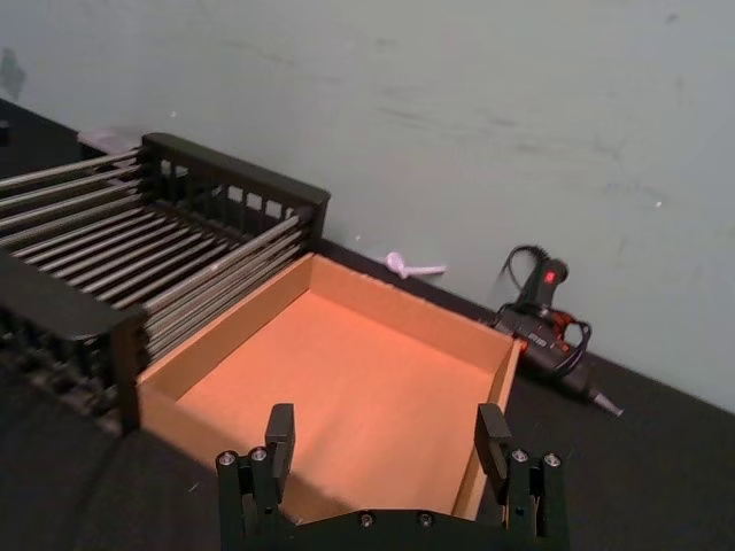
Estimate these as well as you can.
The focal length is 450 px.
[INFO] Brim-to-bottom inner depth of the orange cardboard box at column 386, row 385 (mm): 38
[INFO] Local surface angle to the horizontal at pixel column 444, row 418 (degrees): 1
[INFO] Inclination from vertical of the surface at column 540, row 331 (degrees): 57
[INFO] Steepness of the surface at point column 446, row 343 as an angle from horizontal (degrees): 85
